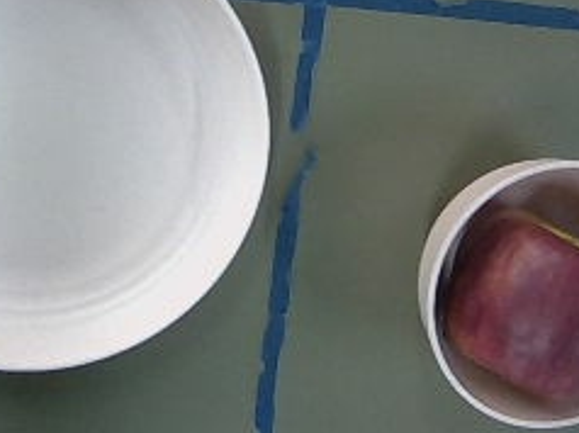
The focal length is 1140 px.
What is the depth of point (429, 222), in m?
0.53
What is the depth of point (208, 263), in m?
0.49
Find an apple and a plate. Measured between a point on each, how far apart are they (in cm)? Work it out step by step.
Apple: at (538, 307), depth ≈ 48.3 cm
Plate: at (25, 132), depth ≈ 48.7 cm
Offset in the image plane ≈ 23.1 cm
Depth offset = 48.7 - 48.3 = 0.4 cm
Distance = √(offset in the image plane² + depth offset²) = √(23.1² + 0.4²) = 23.1 cm
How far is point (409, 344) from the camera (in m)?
0.54
